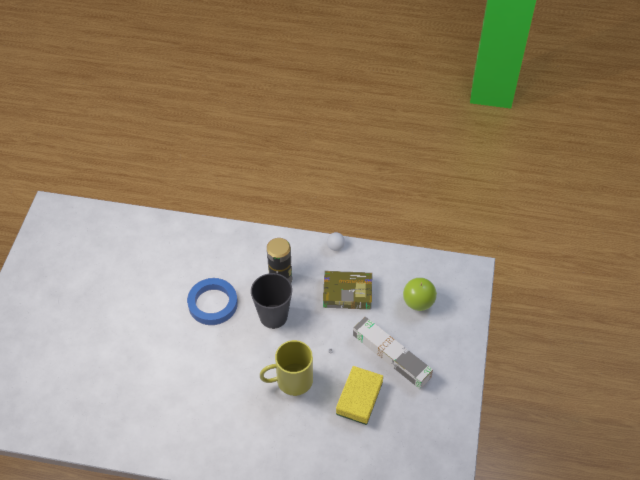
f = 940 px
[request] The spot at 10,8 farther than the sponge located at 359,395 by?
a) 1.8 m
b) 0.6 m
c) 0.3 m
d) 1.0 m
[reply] a) 1.8 m
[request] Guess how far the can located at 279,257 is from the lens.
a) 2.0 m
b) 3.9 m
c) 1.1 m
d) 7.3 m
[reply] a) 2.0 m
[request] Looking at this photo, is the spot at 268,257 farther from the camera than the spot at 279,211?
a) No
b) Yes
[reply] a) No
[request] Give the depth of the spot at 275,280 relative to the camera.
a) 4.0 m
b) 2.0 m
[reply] b) 2.0 m
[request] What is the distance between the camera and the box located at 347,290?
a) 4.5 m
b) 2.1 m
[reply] b) 2.1 m
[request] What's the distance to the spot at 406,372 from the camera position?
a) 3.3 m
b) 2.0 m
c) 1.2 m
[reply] b) 2.0 m
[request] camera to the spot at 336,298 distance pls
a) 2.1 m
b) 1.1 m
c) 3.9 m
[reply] a) 2.1 m
